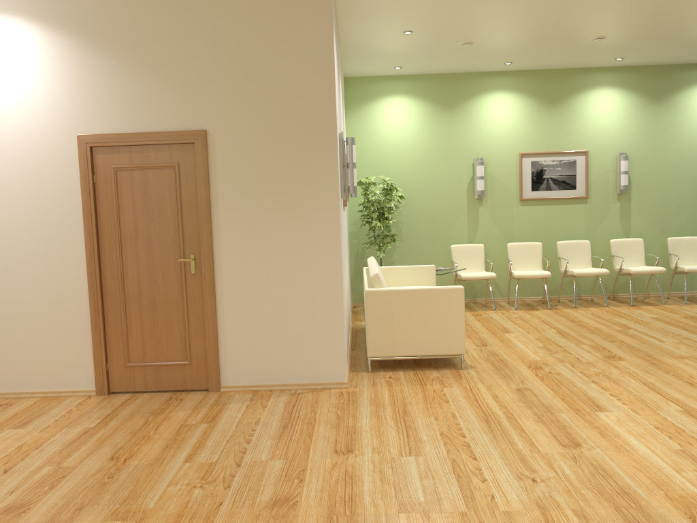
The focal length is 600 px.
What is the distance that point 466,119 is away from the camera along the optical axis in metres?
8.76

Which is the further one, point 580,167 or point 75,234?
point 580,167

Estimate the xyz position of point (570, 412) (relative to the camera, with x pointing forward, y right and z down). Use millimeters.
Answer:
(4186, 1541, 1046)

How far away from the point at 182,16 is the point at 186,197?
4.61ft

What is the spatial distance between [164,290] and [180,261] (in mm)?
278

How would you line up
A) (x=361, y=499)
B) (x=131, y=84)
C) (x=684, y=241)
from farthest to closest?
(x=684, y=241) > (x=131, y=84) > (x=361, y=499)

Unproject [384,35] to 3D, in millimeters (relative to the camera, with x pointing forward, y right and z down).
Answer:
(6685, 396, -2499)

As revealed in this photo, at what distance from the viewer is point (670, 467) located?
10.8 feet

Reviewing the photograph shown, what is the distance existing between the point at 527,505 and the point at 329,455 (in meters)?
1.19

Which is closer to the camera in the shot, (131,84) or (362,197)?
(131,84)

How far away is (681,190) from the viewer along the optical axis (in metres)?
8.80

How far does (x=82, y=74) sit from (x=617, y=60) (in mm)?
6929

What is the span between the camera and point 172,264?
4890 mm

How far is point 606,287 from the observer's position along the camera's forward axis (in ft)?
29.4

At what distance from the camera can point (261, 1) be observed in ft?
15.4

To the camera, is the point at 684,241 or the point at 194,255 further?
the point at 684,241

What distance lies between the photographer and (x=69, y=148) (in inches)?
189

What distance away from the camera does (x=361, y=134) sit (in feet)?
28.9

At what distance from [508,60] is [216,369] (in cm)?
575

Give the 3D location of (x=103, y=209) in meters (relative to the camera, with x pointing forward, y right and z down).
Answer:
(4.86, -1.97, -0.42)

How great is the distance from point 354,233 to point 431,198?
1.24 m

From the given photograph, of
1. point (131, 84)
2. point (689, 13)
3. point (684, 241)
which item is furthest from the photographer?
point (684, 241)

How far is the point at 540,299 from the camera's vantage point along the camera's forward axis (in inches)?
353
